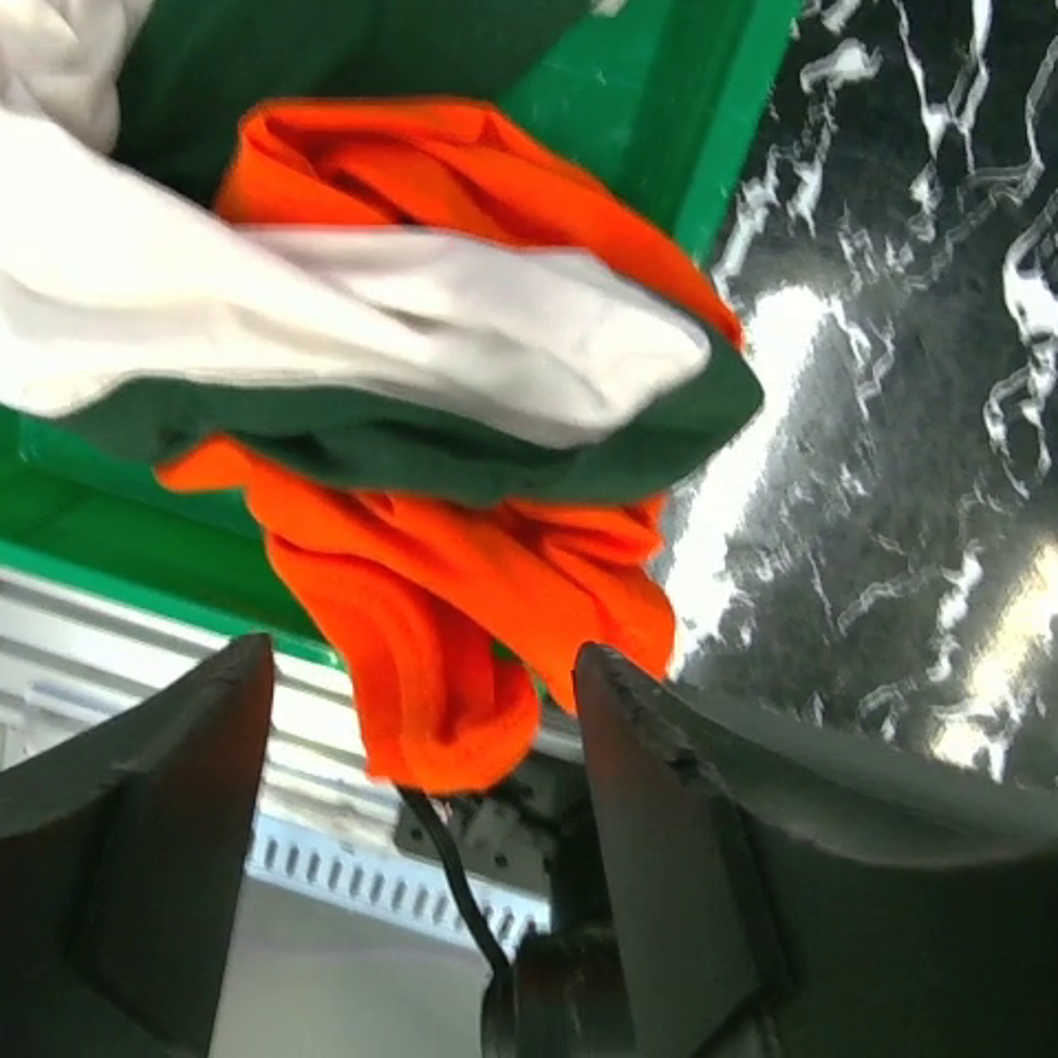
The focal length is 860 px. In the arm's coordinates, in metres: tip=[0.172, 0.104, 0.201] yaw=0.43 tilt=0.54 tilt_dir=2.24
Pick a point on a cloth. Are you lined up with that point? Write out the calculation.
Cloth: pixel (71, 276)
Going straight down, the gripper lands at: (469, 509)
Offset right in the picture ≈ -0.102 m
Offset up in the picture ≈ 0.057 m
Picture right, in the arm's axes = (cos(yaw), sin(yaw)) = (cos(0.43), sin(0.43)) = (0.909, 0.417)
Picture up, in the arm's axes = (-sin(yaw), cos(yaw)) = (-0.417, 0.909)
Move = offset right × picture right + offset up × picture up = -0.102 × (0.909, 0.417) + 0.057 × (-0.417, 0.909) = (-0.116, 0.009) m
Target = tip + move = (0.172, 0.104) + (-0.116, 0.009) = (0.056, 0.113) m
Distance to move = √((-0.116)² + 0.009²) = 0.116 m
Lined up (within 0.02 m)? 0.116 ≥ 0.02, so no
